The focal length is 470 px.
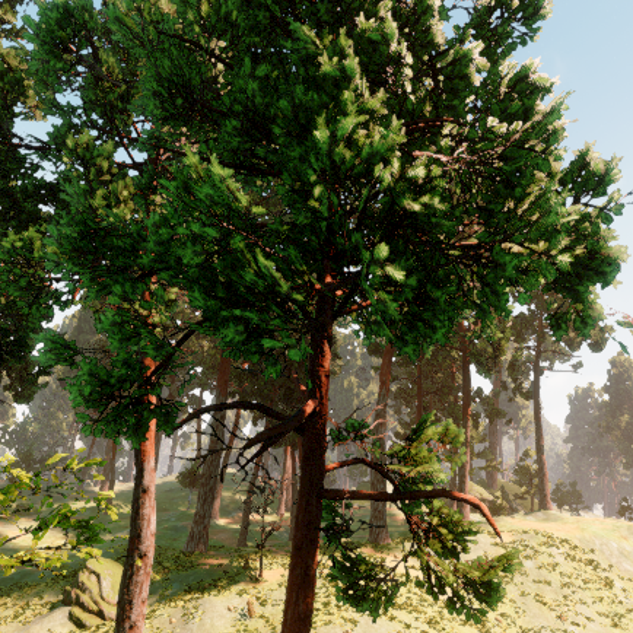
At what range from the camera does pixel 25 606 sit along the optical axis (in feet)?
83.0

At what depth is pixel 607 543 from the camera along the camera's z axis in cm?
3242

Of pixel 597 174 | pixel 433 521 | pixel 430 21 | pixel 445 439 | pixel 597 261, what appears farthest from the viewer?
pixel 445 439

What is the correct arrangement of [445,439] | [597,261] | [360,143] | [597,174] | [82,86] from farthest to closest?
[82,86]
[445,439]
[597,261]
[597,174]
[360,143]

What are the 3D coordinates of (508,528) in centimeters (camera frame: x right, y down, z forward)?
(1457, 1629, 3490)

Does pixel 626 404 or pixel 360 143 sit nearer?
pixel 360 143

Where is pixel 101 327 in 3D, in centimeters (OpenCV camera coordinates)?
(-254, 15, 541)

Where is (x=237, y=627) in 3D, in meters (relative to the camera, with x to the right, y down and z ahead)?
(-3.48, 13.58, 19.07)

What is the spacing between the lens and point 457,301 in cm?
502

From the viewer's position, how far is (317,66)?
6.02m

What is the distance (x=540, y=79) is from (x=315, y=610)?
2105cm

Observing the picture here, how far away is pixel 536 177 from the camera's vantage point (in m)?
4.77

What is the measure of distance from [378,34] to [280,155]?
1741mm

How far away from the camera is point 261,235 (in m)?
6.13

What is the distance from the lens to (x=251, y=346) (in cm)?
434

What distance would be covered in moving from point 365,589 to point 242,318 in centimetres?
650

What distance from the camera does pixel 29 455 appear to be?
2490 inches

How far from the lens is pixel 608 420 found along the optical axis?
255ft

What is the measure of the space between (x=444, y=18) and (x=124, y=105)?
40.0 ft

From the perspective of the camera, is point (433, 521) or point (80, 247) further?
point (433, 521)

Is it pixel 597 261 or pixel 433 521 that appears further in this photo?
pixel 433 521

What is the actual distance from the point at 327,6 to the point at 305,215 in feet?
10.1

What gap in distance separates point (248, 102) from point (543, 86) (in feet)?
12.2
